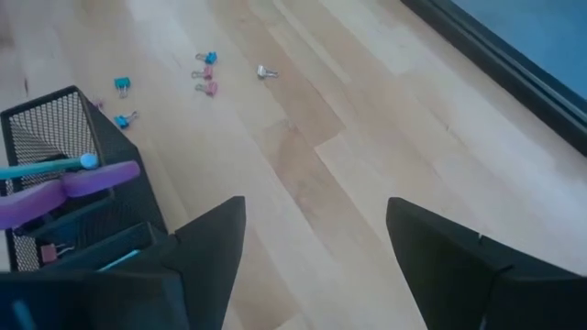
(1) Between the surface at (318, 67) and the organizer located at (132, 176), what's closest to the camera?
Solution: the organizer located at (132, 176)
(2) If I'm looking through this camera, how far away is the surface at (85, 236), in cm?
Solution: Maybe 20.8 cm.
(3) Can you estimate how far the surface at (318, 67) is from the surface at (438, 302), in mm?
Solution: Roughly 323 mm.
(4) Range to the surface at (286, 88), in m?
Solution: Around 0.348 m.
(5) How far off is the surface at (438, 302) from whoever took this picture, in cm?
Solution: Somewhere near 7.7 cm.
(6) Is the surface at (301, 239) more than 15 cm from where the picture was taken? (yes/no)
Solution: Yes
